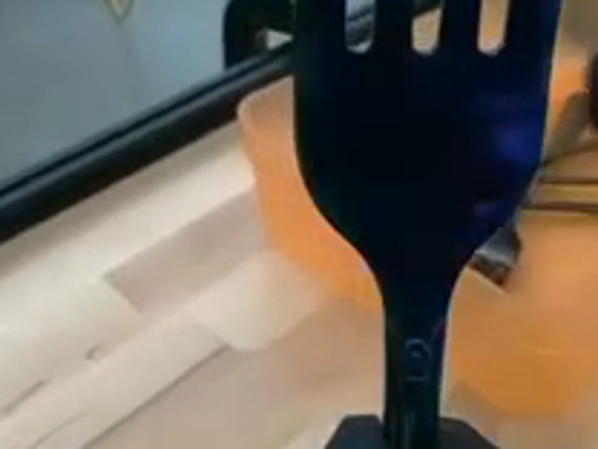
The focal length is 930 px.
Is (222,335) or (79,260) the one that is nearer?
(222,335)

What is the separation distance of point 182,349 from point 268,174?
86 mm

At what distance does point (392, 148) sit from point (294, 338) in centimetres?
30.7

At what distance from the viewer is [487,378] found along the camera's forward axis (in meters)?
0.36

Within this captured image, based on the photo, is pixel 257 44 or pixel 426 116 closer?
pixel 426 116

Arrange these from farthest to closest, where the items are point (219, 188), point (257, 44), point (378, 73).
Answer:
point (257, 44) → point (219, 188) → point (378, 73)

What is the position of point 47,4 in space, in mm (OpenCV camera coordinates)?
(-683, -594, 2599)

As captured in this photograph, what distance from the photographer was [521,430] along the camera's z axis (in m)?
0.36

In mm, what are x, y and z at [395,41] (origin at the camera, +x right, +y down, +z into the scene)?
(10, -18, 95)

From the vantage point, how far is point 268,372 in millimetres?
383

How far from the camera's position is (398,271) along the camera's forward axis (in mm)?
97

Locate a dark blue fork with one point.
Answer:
[406,110]

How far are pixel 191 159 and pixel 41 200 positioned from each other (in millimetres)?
82

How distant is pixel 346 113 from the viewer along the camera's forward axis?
3.75 inches

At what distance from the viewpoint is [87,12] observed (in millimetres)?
2565

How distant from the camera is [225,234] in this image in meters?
0.45

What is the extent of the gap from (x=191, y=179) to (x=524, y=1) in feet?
1.32

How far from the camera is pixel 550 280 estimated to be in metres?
0.42
